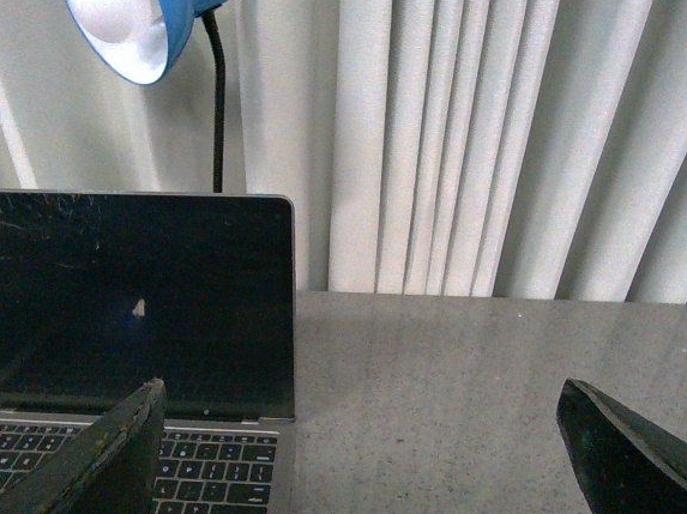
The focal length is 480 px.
1. What left-right shift would put the TCP in line with the laptop at (71, 298)? Reply in plain English.
The sideways correction needed to align the end effector with the laptop at (71, 298) is 19.9 cm left.
2. What is the remaining forward travel for the fingers to reach the laptop at (71, 298)? Reply in plain English.
The forward offset of the laptop at (71, 298) from the gripper's fingertips along the gripper's pointing direction is 23.8 cm.
